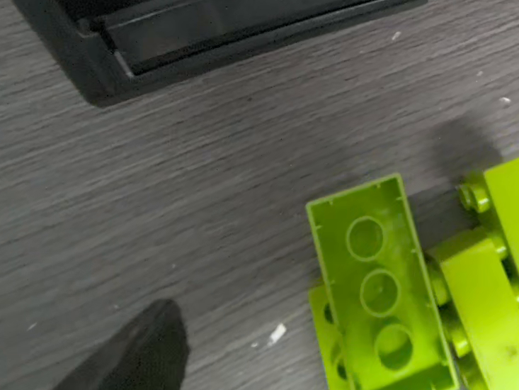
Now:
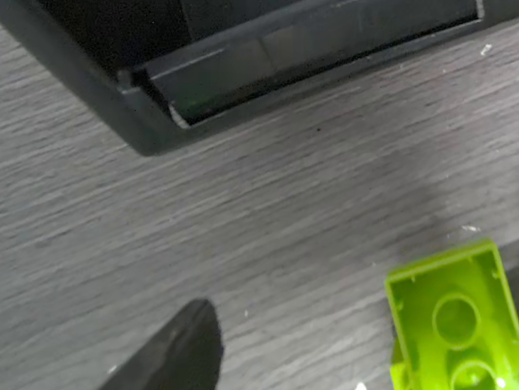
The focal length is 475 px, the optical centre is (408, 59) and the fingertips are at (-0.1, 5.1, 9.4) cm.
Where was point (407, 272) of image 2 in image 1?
[325, 197]
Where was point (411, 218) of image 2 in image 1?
[330, 175]
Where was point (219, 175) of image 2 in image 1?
[154, 139]
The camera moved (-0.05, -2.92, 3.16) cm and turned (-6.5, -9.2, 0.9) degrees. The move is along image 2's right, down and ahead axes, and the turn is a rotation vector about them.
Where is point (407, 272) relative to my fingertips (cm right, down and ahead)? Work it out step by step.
Same point in image 1: (325, 197)
Lens distortion: small
Corrected for the turn = (325, 197) rotated by (6.5, 9.2, -0.9) degrees = (405, 139)
Shift in y = 139 - 272 = -133 px
Pixels from centre = 139 - 59 = 80 px
Depth = (focal length * move down - pixels from centre * move ahead) / shift = (475 * (-2.92) - 80 * 3.16) / (-133) = (-1387 - 252.8) / (-133) = -1639.8 / (-133) = 12.3 cm
Right of the camera: about 0.0 cm
Down from the camera: about 5.2 cm
Offset = (right, down, depth) - fingertips = (0.0, 5.2, 12.3) - (-0.1, 5.1, 9.4) = (0.1, 0.1, 2.9) cm
Between the fingers? no
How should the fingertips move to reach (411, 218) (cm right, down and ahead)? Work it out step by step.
Same point in image 1: (330, 175)
Lens distortion: small
Corrected for the turn = (330, 175) rotated by (6.5, 9.2, -0.9) degrees = (409, 119)
Shift in y = 119 - 218 = -99 px
Pixels from centre = 119 - 59 = 60 px
Depth = (focal length * move down - pixels from centre * move ahead) / shift = (475 * (-2.92) - 60 * 3.16) / (-99) = (-1387 - 189.6) / (-99) = -1576.6 / (-99) = 15.9 cm
Right of the camera: about 0.1 cm
Down from the camera: about 5.0 cm
Offset = (right, down, depth) - fingertips = (0.1, 5.0, 15.9) - (-0.1, 5.1, 9.4) = (0.2, -0.1, 6.5) cm
Between the fingers? no
